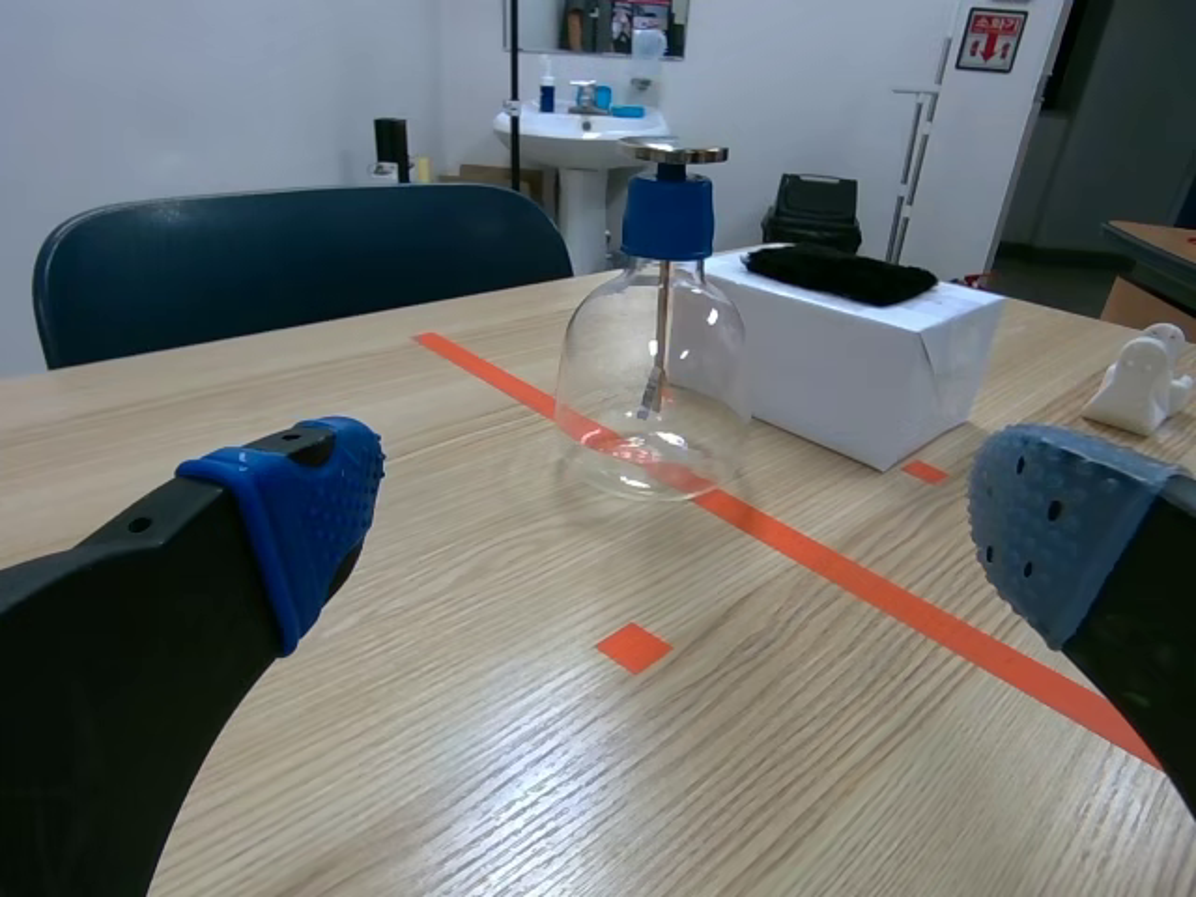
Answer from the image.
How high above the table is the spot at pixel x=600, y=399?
2.0 inches
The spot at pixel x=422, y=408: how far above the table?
0.0 inches
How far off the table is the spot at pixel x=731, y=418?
1.7 inches
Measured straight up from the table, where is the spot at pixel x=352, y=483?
4.9 inches
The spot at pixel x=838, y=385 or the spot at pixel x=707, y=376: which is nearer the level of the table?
the spot at pixel x=838, y=385
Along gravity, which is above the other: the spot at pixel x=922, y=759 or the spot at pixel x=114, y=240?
the spot at pixel x=114, y=240
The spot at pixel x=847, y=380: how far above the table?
1.7 inches
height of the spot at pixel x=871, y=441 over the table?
0.6 inches
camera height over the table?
7.0 inches
